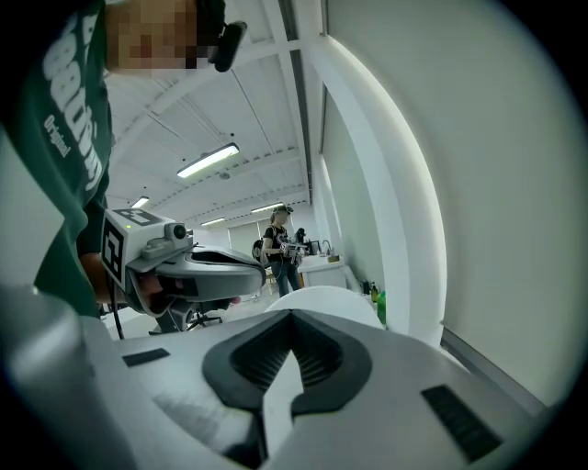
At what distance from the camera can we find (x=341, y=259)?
4.363 feet

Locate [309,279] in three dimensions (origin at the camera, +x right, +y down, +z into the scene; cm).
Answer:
(14.7, 39.7, 136.8)

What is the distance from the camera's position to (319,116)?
124.4 centimetres

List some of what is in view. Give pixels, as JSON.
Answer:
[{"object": "person", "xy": [277, 242]}]

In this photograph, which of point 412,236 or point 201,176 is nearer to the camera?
point 412,236

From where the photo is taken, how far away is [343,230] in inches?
70.39

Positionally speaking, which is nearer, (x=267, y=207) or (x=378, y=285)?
(x=378, y=285)

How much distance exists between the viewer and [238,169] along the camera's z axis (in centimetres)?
231.4

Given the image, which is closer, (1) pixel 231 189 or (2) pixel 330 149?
(2) pixel 330 149

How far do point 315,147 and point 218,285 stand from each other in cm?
230.6

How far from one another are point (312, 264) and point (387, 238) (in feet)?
3.187

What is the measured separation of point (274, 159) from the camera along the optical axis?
2.229m

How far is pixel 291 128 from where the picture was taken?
1692 millimetres

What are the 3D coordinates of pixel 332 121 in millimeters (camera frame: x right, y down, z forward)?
(373, -1182, 1109)

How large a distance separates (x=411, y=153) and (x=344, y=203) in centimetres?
110.4

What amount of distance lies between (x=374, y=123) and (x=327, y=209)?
158.1 centimetres

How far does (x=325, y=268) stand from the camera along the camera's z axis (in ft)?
4.359

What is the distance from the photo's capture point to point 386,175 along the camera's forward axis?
41.6 cm
